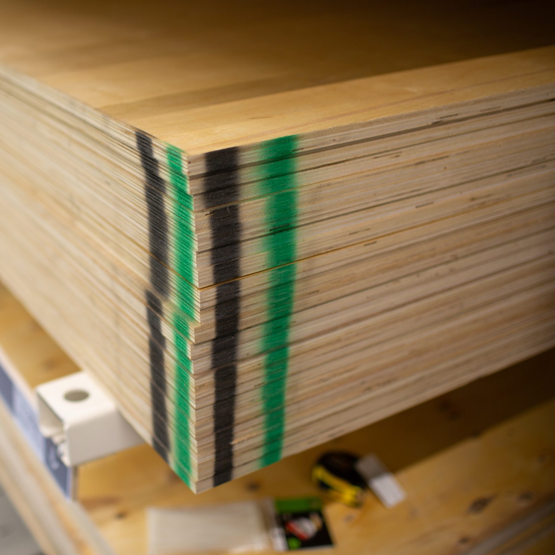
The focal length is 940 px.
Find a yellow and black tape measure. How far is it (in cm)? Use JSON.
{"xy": [340, 478], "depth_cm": 112.0}
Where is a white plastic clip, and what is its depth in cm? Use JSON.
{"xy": [82, 420], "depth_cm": 91.0}
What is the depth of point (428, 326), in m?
0.88
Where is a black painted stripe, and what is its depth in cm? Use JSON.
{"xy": [225, 306], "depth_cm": 74.3}
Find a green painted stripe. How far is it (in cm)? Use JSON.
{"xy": [188, 309], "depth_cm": 74.2}
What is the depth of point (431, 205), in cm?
79.9
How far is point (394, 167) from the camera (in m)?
0.76
